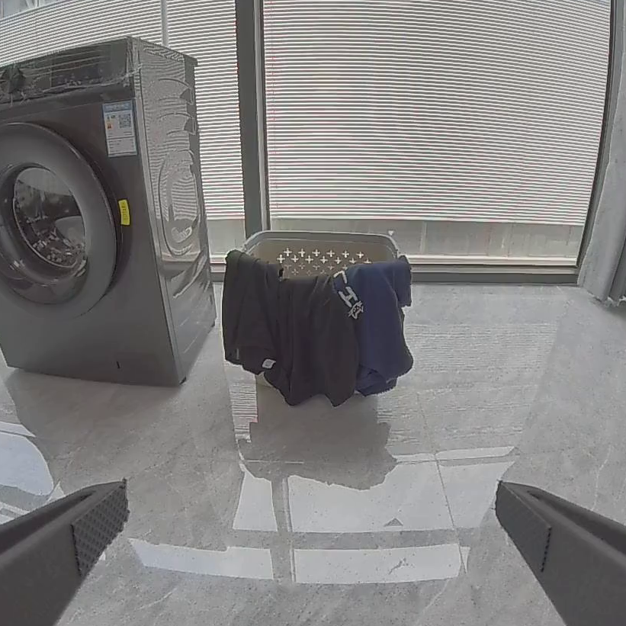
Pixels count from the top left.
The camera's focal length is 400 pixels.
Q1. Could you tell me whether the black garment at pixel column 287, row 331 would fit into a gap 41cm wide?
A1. Yes

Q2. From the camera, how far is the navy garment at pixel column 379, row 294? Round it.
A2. 81cm

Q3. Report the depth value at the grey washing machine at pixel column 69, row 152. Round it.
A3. 72cm

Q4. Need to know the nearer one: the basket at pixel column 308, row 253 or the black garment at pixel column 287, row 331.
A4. The black garment

